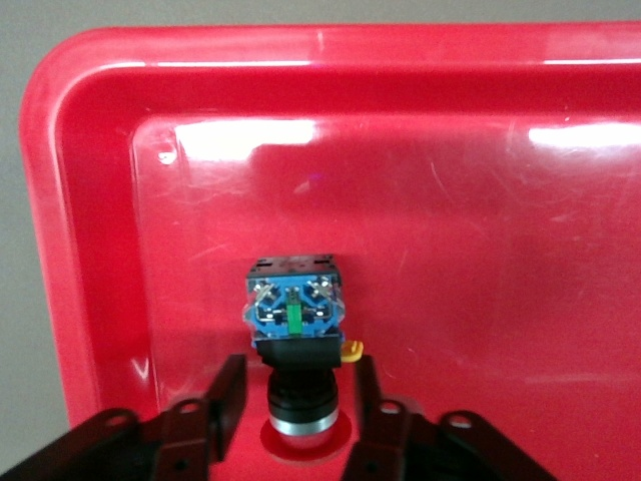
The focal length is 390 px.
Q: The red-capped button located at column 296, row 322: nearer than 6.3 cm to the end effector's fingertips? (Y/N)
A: Y
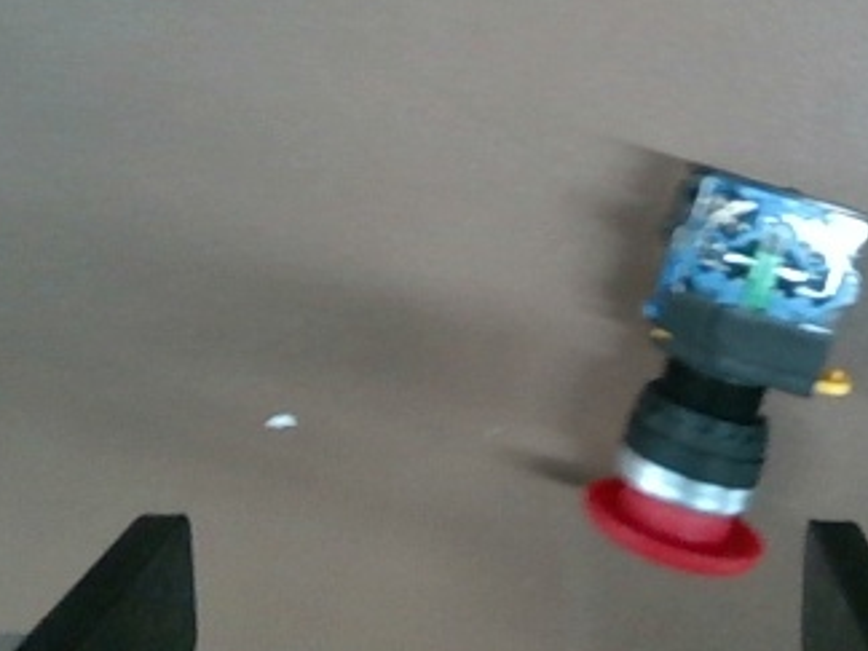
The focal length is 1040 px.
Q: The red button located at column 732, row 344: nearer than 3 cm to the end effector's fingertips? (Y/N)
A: N
